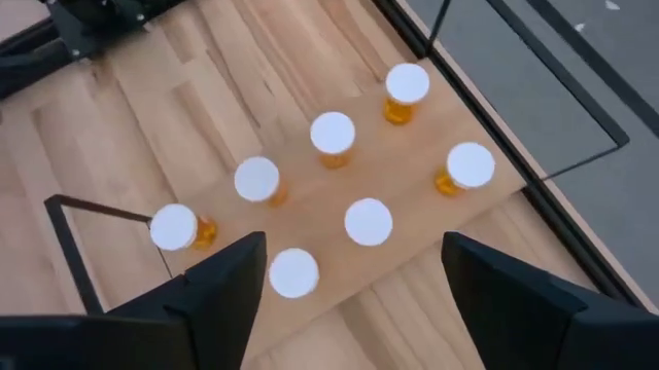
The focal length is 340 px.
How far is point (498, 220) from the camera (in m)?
0.416
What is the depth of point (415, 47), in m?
0.467
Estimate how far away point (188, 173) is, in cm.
45.8
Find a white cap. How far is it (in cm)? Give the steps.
Location: (369, 221)
Opposite edges: (352, 205), (385, 238)
Size in the image = √((385 - 352)² + (238 - 205)²) = 47 px
Real size ≈ 4.4 cm
Depth = focal length · real size / size in the image = 340 · 4.4 / 47 = 31.8 cm
